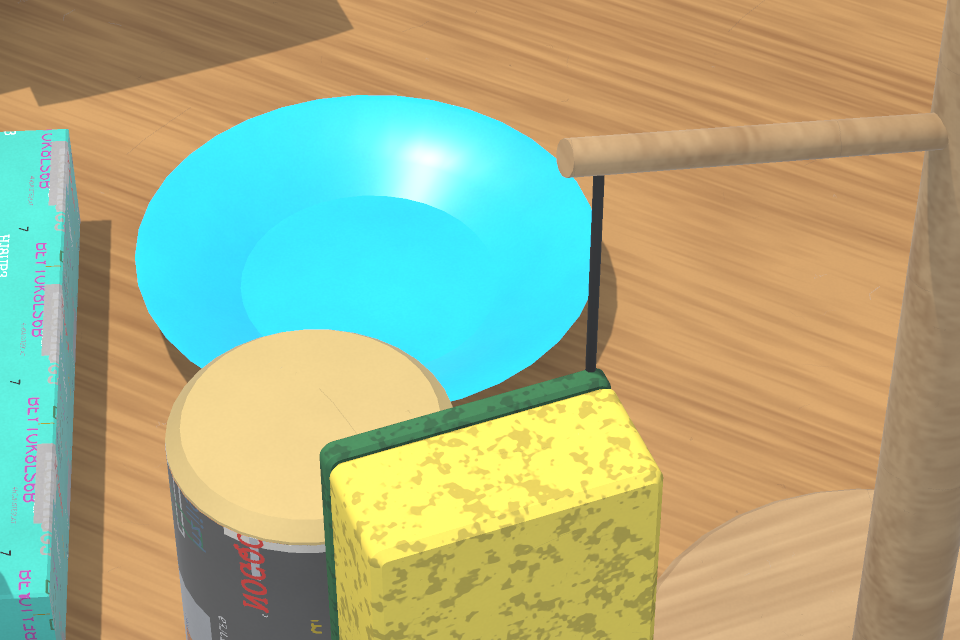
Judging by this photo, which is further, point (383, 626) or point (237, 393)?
point (237, 393)

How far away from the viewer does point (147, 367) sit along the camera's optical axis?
2.929ft

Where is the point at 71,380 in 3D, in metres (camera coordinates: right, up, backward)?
(-0.125, -0.018, -0.877)

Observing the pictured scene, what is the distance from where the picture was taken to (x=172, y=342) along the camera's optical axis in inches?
34.35

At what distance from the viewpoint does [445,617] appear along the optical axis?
2.086 feet

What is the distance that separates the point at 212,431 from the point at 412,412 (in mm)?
51

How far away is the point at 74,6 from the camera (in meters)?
1.020

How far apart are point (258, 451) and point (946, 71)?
201 mm

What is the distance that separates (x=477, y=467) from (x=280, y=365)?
0.121 metres

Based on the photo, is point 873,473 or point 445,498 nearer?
point 445,498

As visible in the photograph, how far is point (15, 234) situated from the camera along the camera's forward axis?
0.876 metres

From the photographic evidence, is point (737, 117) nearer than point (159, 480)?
No

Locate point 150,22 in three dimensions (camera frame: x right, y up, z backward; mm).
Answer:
(-116, 105, -1013)

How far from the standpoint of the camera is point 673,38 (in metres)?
1.008

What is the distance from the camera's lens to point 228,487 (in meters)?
0.710

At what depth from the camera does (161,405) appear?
0.881m

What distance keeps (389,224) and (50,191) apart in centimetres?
11.3

